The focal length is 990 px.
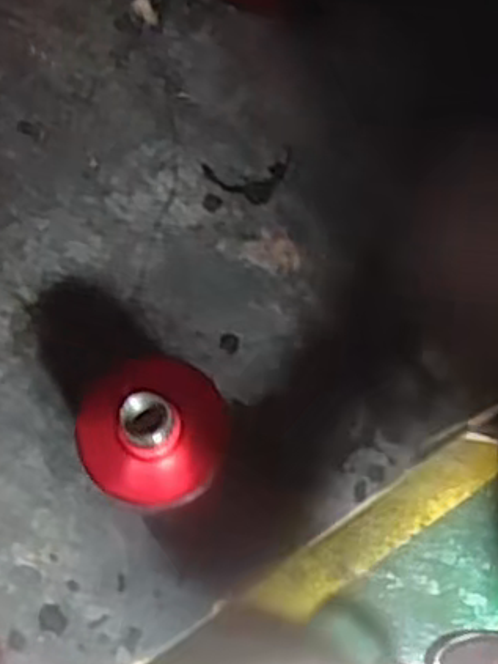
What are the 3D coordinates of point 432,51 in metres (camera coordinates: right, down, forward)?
(0.136, -0.206, 0.762)

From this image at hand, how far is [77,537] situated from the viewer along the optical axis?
0.664 m

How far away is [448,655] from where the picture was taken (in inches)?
45.81

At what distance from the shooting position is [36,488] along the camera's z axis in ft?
2.193

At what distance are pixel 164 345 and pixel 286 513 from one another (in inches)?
5.76

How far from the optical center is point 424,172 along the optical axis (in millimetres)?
749

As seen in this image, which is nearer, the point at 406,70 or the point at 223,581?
the point at 223,581

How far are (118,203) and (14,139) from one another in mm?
89

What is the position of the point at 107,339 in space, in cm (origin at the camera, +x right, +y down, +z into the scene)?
(-10.0, 0.6, 69.8)

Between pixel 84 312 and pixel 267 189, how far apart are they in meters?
0.159

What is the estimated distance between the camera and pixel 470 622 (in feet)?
3.886

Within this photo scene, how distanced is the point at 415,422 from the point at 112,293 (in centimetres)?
23.2

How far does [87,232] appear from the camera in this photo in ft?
2.339

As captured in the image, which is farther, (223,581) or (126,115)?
(126,115)

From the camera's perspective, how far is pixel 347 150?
74.2 centimetres

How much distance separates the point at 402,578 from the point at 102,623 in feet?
2.048

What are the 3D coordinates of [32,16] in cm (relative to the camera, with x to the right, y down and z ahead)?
(-16.0, -23.0, 74.7)

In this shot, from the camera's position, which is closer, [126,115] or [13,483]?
[13,483]

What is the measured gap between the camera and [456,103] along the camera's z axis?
2.491 feet

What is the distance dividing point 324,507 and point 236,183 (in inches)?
9.44

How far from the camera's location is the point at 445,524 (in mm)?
1215
